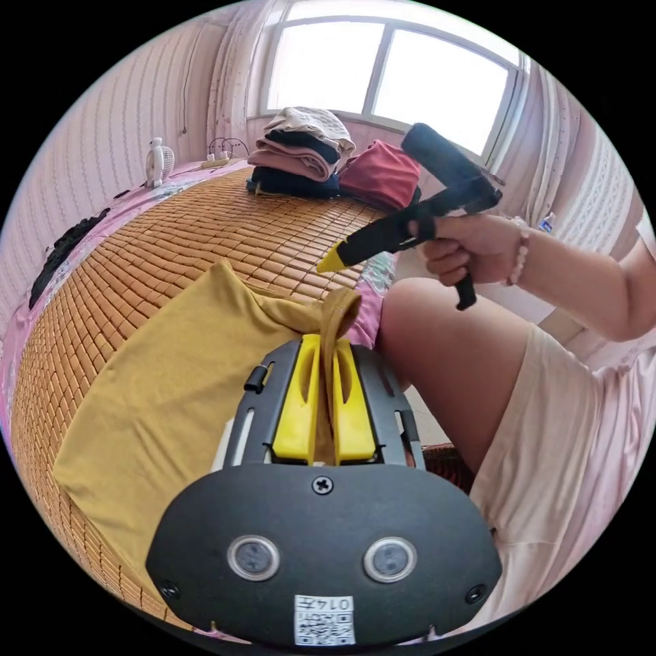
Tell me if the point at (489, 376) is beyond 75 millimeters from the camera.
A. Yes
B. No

A

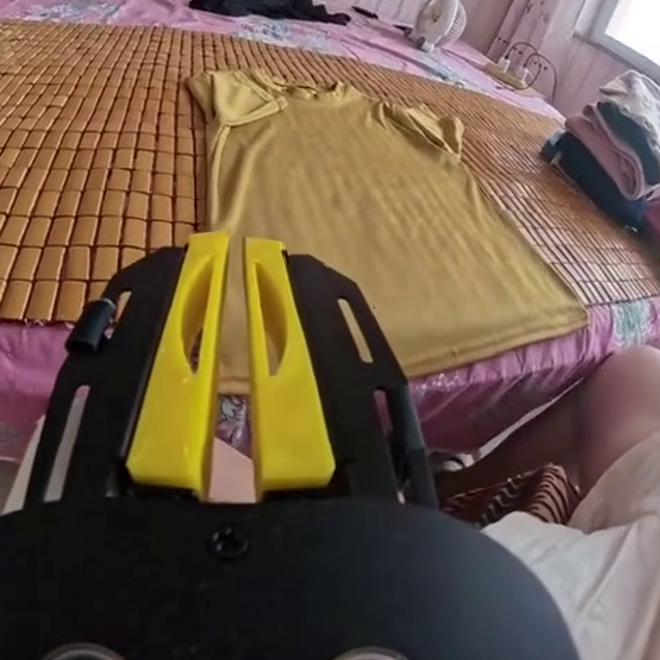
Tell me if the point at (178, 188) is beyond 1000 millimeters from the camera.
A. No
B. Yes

A

